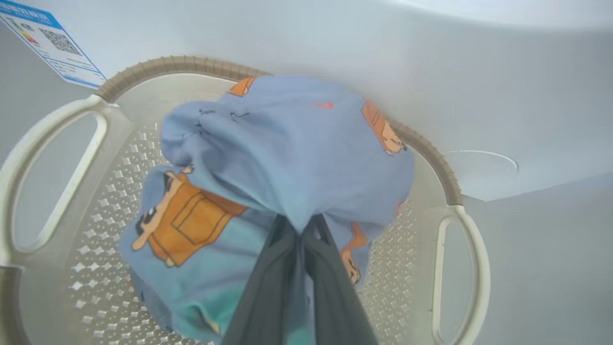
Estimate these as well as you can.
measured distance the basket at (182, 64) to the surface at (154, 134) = 2.5 inches
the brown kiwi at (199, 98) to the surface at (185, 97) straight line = brown kiwi not visible
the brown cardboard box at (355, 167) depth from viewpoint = brown cardboard box not visible
